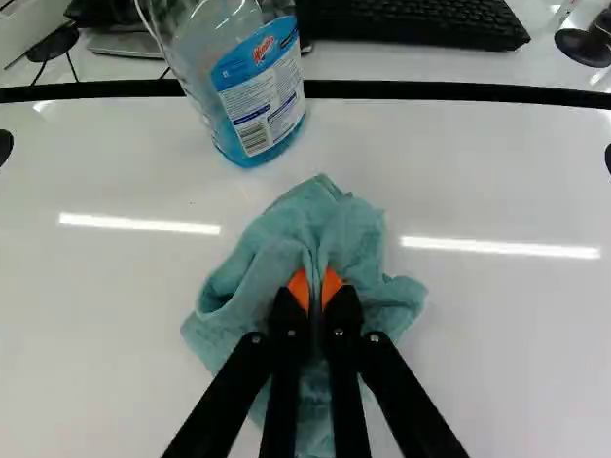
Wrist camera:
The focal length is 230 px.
lens-to-black keyboard at 412,20 distance ... 31 centimetres
the spot at 427,260 observed depth ... 22 centimetres
range to the spot at 460,312 ... 20 centimetres
